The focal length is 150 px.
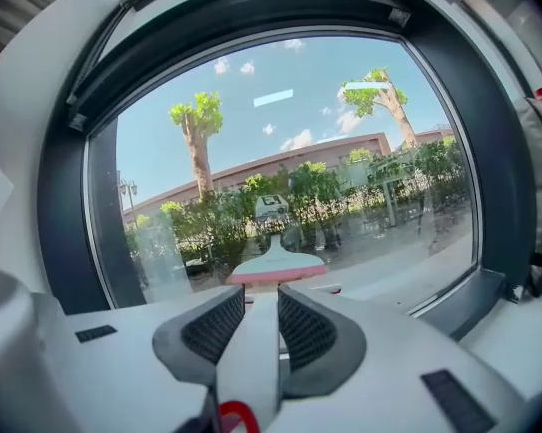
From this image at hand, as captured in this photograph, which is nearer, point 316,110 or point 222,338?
point 222,338

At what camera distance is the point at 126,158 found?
0.859ft

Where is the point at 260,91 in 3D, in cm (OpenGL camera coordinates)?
(-1.7, 23.5, -23.3)

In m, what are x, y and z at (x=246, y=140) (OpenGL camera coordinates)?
(-0.043, 0.135, -0.248)

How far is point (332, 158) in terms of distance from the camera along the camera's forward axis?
240mm

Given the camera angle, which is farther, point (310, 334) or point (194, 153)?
point (194, 153)

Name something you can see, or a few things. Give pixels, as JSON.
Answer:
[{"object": "glass", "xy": [293, 133]}, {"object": "squeegee", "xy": [251, 353]}]

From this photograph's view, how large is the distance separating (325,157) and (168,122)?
326 millimetres

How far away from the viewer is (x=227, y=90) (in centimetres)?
23.6

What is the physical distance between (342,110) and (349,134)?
0.048 metres

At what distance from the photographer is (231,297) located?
86 mm

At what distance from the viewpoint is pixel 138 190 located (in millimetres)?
270

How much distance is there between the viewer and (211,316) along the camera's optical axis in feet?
0.214

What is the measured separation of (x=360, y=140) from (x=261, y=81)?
0.216m

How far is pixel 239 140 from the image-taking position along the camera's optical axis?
0.249 meters

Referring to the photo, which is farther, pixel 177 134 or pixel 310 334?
pixel 177 134

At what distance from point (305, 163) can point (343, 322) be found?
0.772 feet

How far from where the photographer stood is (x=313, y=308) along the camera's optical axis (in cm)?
6.8
